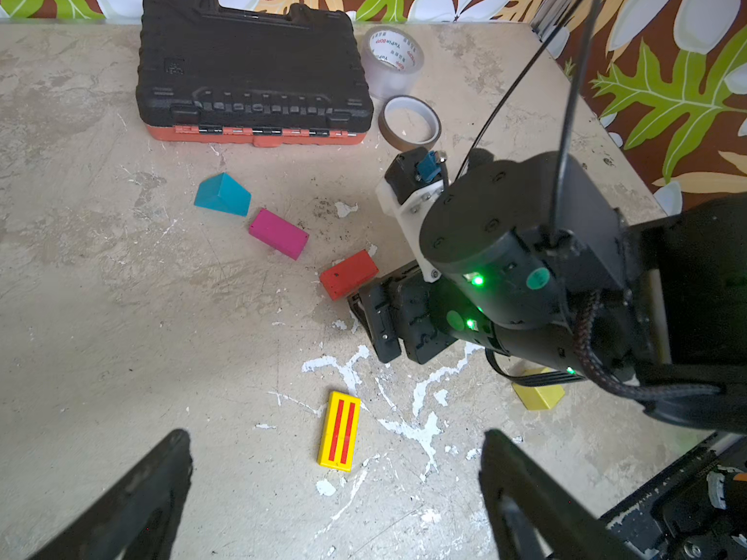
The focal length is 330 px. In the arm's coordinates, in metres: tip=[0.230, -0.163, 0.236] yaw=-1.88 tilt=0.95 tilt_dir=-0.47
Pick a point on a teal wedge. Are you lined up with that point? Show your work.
Teal wedge: at (223, 194)
Going straight down, the gripper lands at: (278, 446)
Gap right in the picture: about -0.076 m
Gap up in the picture: about 0.221 m
Picture right, in the arm's axes = (cos(yaw), sin(yaw)) = (cos(-1.88), sin(-1.88)) = (-0.304, -0.953)
Picture up, in the arm's axes = (-sin(yaw), cos(yaw)) = (0.953, -0.304)
Move = gap right * picture right + gap up * picture up = -0.076 * (-0.304, -0.953) + 0.221 * (0.953, -0.304) = (0.234, 0.005) m
Target = tip + move = (0.230, -0.163) + (0.234, 0.005) = (0.464, -0.158) m
Length of the move = sqrt(0.234^2 + 0.005^2) = 0.234 m
Lined up (within 0.02 m)? 0.234 >= 0.02, so no
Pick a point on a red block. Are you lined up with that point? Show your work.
Red block: at (348, 274)
Going straight down, the gripper lands at: (278, 446)
Gap right in the picture: about 0.063 m
Gap up in the picture: about 0.152 m
Picture right, in the arm's axes = (cos(yaw), sin(yaw)) = (cos(-1.88), sin(-1.88)) = (-0.304, -0.953)
Picture up, in the arm's axes = (-sin(yaw), cos(yaw)) = (0.953, -0.304)
Move = gap right * picture right + gap up * picture up = 0.063 * (-0.304, -0.953) + 0.152 * (0.953, -0.304) = (0.126, -0.106) m
Target = tip + move = (0.230, -0.163) + (0.126, -0.106) = (0.356, -0.269) m
Length of the move = sqrt(0.126^2 + (-0.106)^2) = 0.165 m
Lined up (within 0.02 m)? 0.165 >= 0.02, so no
